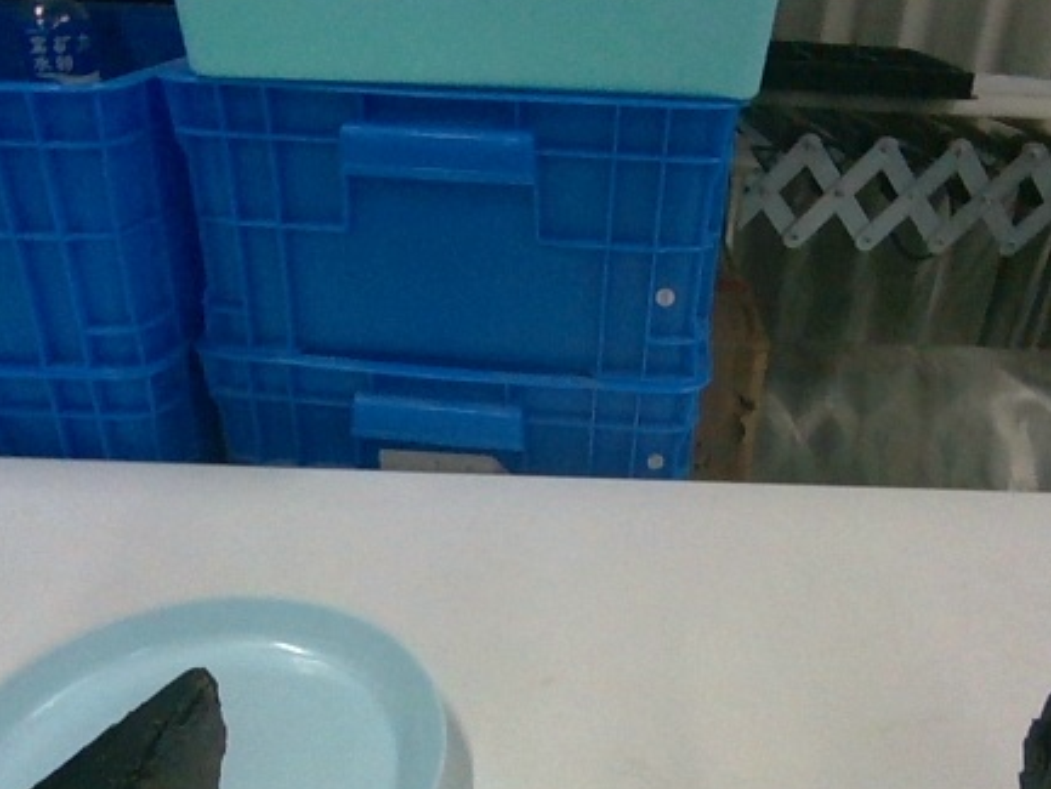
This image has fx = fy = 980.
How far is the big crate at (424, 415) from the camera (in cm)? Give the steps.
True size ≈ 29.9 cm
Opposite edges: (216, 405), (691, 430)
Apparent size = √((691 − 216)² + (430 − 405)²) = 476 px
Depth = focal length × true size / apparent size = 980 × 29.9 / 476 = 61.6 cm
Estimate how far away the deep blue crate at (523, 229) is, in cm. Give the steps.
True size ≈ 29.6 cm
Opposite edges: (199, 209), (717, 242)
Apparent size = √((717 − 199)² + (242 − 209)²) = 519 px
Depth = focal length × true size / apparent size = 980 × 29.6 / 519 = 55.9 cm
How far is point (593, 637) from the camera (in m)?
0.46
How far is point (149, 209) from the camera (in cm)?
54.6
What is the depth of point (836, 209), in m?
1.47
